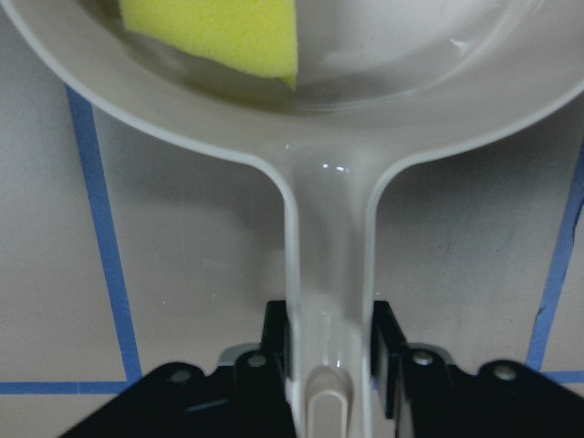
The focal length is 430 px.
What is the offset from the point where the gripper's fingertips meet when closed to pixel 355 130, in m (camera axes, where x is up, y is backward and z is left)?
(0.074, -0.014, -0.011)

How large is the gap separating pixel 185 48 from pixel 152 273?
115mm

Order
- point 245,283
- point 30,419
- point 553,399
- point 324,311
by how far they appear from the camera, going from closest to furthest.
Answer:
point 553,399
point 324,311
point 245,283
point 30,419

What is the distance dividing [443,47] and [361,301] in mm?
113

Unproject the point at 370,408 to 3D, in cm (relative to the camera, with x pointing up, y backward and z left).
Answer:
(-7.1, -15.8, -2.6)

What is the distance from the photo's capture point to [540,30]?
16.9cm

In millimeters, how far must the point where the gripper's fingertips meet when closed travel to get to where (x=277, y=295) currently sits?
76

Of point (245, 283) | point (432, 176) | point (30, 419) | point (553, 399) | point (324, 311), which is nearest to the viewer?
point (553, 399)

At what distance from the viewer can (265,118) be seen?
182 mm

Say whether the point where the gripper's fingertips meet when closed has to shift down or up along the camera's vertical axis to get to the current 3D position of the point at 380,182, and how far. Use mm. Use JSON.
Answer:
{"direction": "up", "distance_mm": 50}

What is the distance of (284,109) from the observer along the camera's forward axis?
0.188m

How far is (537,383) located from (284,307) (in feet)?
0.250

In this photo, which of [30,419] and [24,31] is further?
[30,419]

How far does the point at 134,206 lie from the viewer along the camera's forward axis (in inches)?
8.28

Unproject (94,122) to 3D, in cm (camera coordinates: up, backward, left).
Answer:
(4.4, -19.4, 9.4)

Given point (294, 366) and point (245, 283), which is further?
point (245, 283)

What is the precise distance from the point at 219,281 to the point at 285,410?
0.151 meters

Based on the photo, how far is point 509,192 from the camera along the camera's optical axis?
0.211 metres

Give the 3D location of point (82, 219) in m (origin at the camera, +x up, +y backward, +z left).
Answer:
(-0.001, -0.212, 0.108)

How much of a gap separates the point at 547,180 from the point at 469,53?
0.251 ft

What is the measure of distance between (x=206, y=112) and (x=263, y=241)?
7.4 cm

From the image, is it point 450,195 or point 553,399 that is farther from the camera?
point 450,195

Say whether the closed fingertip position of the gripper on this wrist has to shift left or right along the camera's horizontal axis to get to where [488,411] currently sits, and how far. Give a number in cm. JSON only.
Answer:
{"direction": "right", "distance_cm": 3.2}

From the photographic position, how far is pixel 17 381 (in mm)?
251

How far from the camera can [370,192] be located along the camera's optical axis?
0.467ft

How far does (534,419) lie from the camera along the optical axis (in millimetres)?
92

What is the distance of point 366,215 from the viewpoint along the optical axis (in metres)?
0.144
